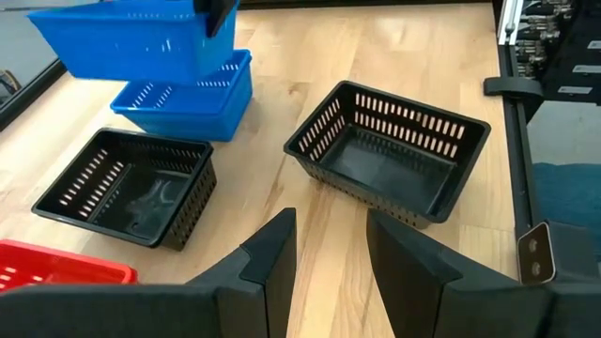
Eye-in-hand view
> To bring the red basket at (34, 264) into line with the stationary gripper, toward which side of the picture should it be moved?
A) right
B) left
A) right
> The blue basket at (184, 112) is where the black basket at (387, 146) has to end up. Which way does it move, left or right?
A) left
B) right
A) left
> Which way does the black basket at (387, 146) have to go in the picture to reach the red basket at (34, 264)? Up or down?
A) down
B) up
A) down
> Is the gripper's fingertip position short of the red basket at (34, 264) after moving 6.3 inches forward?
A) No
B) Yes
A) No
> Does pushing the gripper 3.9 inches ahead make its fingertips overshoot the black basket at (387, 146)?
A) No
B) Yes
A) No
